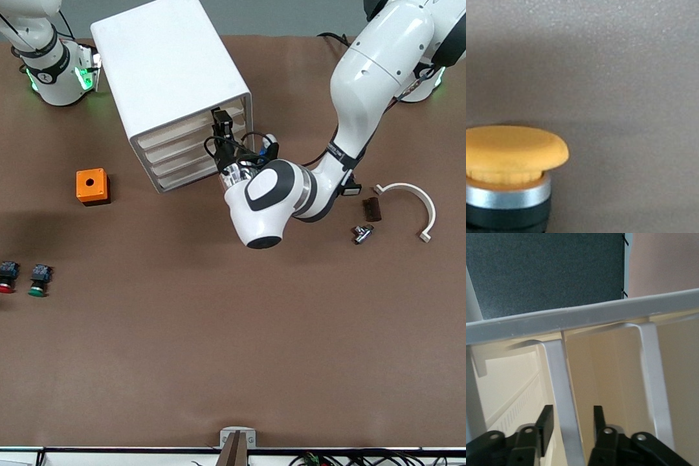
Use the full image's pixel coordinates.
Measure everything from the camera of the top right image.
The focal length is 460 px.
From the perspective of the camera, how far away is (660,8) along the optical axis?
0.159 m

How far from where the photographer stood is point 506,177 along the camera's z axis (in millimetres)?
134

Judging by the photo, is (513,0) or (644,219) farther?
(644,219)

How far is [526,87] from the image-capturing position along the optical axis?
6.23 inches

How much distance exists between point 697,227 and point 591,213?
0.041 m

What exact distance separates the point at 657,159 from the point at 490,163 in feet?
0.216

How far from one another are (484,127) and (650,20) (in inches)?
2.66

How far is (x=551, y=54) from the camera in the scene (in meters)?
0.157

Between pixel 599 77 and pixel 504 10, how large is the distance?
40 mm

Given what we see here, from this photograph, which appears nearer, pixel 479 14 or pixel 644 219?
pixel 479 14

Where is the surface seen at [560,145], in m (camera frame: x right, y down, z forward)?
(-0.007, 0.009, 0.142)

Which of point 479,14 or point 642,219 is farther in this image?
point 642,219

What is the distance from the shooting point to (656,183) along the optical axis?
17.1cm

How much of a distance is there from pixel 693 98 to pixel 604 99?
32 mm

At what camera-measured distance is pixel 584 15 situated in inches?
6.15

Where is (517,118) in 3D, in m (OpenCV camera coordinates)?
(-0.023, 0.001, 0.160)

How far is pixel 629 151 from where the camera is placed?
167mm

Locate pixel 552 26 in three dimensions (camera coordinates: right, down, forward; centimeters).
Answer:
(-1.0, -3.1, 15.5)

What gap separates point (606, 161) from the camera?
0.548ft

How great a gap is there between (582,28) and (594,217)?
6.9cm

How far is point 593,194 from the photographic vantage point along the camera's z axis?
6.64 inches
